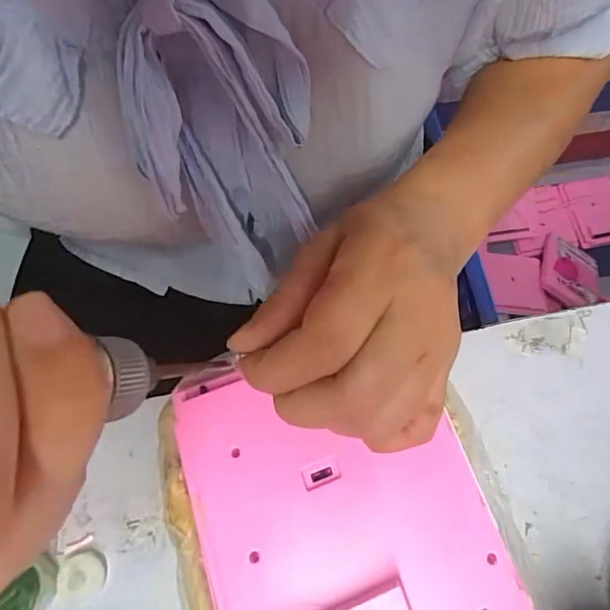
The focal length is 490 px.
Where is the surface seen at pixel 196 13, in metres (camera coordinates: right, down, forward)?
(-0.039, -0.110, 0.182)

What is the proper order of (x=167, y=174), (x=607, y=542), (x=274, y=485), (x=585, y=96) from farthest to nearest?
(x=585, y=96) → (x=607, y=542) → (x=274, y=485) → (x=167, y=174)

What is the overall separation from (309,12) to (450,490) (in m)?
0.225

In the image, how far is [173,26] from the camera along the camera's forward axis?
0.598 ft

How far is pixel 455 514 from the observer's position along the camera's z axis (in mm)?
227

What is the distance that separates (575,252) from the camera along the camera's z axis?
0.942m

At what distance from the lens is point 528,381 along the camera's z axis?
302mm

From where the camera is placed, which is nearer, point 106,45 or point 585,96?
point 106,45

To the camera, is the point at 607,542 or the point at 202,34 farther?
the point at 607,542

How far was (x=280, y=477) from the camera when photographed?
0.790ft

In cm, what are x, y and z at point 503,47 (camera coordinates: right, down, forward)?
(12.9, -16.6, 28.8)

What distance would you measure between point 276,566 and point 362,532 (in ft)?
0.131

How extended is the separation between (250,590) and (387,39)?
0.254 meters

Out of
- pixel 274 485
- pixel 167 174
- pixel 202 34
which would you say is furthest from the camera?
pixel 274 485

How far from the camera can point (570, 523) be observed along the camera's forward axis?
27.2 centimetres

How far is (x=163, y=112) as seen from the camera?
19.7cm

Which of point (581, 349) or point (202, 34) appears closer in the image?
point (202, 34)

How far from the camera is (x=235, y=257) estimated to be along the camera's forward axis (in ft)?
0.969

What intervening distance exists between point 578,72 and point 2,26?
0.309m

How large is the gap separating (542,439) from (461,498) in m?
0.091

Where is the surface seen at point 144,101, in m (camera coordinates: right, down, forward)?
(-0.060, -0.080, 0.194)

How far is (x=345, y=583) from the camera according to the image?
223mm

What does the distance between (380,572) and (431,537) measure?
2.7cm
